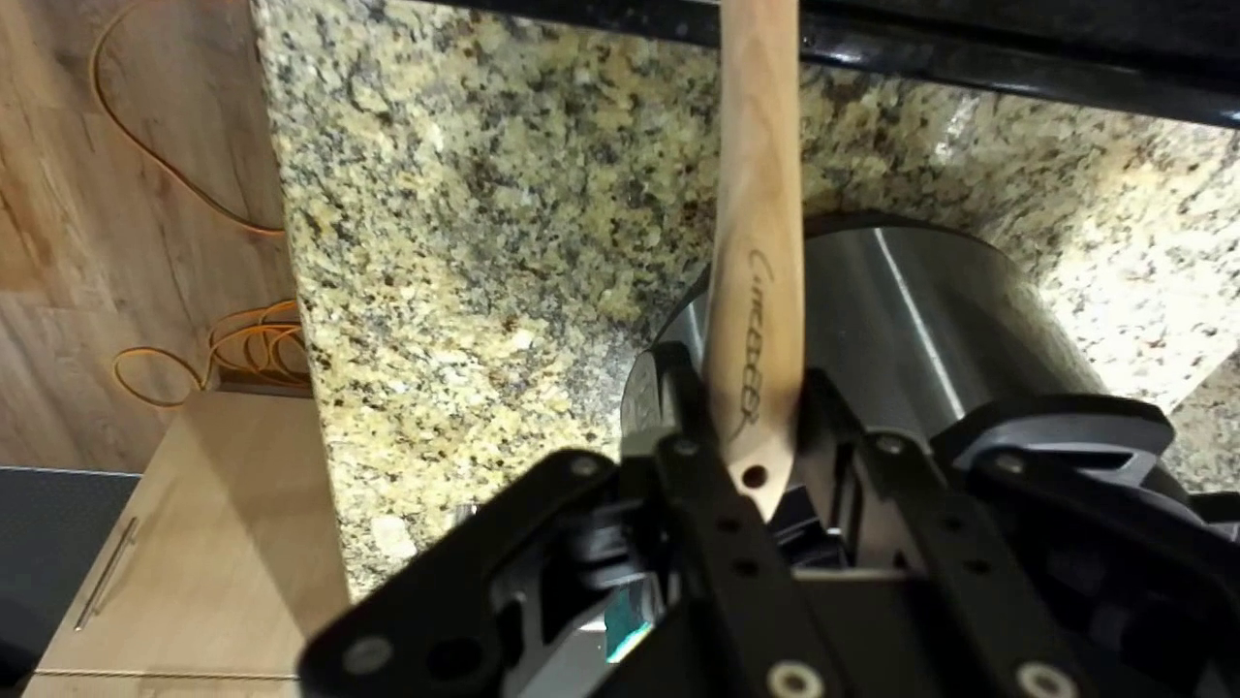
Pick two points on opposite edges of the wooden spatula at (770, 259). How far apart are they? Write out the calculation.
Real size ≈ 2.0 cm
Opposite edges: (713, 259), (802, 259)
Size in pixels = 802 - 713 = 89 px
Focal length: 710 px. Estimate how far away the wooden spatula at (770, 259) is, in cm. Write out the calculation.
Distance = focal length * real size / size in pixels = 710 * 2.0 / 89 = 16.0 cm
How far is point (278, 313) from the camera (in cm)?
150.3
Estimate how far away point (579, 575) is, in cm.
12.0
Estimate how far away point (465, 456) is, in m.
0.521
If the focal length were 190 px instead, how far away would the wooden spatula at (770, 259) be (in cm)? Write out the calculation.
Distance = focal length * real size / size in pixels = 190 * 2.0 / 89 = 4.3 cm
